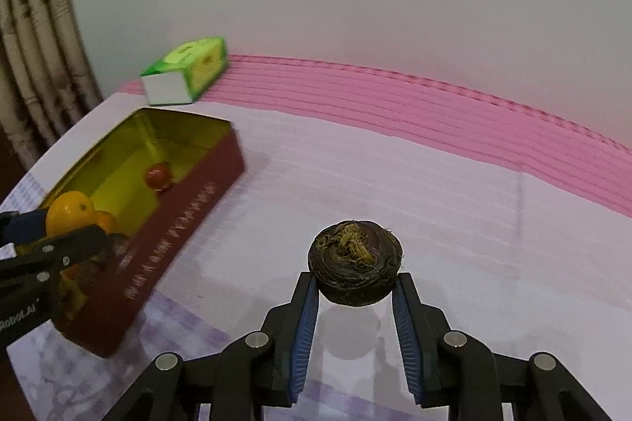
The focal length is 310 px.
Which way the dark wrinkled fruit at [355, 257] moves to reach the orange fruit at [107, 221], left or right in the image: left.
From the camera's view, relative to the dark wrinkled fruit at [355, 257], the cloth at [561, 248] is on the right.
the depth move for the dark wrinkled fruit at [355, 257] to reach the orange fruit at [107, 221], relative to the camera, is farther
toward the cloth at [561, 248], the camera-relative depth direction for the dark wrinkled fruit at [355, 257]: farther
